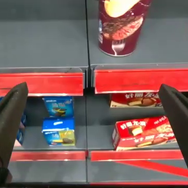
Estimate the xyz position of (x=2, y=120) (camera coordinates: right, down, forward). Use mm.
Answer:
(-46, 14, 85)

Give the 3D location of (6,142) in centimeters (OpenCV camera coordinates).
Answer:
(-4.5, 2.5, 8.5)

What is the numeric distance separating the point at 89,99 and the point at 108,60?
0.410m

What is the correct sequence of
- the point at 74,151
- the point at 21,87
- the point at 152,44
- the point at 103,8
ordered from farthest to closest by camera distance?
the point at 74,151
the point at 152,44
the point at 103,8
the point at 21,87

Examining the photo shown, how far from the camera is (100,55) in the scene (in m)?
0.287

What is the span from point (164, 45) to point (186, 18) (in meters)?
0.107

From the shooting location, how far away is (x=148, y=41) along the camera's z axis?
1.020 ft

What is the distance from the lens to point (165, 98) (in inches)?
4.74

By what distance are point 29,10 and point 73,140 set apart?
380 mm

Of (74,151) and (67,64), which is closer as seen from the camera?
(67,64)

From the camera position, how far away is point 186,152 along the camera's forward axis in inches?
3.84

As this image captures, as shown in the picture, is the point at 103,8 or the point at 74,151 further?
the point at 74,151

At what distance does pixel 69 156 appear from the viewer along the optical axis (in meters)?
0.565

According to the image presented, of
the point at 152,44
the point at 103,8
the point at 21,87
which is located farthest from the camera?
the point at 152,44

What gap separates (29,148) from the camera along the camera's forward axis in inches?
20.98

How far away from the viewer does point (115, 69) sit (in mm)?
271

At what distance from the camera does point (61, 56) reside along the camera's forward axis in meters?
0.289

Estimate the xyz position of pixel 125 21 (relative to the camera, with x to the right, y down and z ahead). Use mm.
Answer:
(43, -100, 239)

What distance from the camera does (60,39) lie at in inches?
12.48

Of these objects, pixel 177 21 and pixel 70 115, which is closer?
pixel 177 21

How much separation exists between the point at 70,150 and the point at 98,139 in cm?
9.8

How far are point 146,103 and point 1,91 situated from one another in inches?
20.23

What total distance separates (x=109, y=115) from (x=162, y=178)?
1.526 ft
